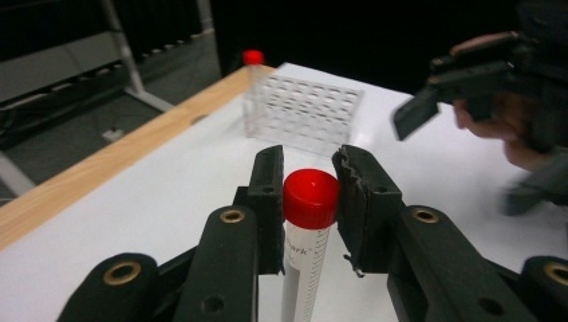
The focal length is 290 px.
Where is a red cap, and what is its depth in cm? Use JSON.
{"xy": [310, 184], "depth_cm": 9.6}
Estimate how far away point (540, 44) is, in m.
0.188
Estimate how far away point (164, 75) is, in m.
1.999
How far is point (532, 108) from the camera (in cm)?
20.7
